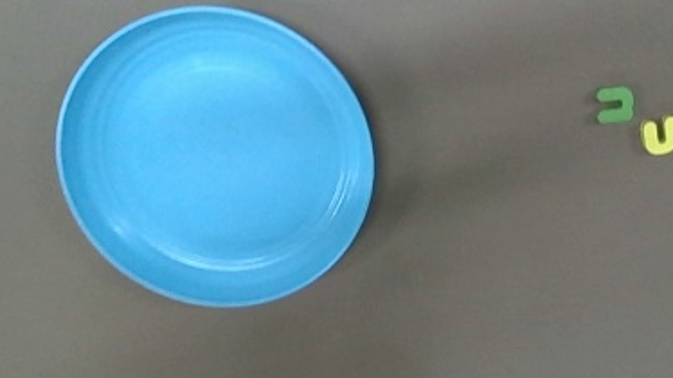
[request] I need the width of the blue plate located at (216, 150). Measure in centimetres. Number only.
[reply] 19.6
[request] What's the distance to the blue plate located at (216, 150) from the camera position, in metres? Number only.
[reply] 0.455
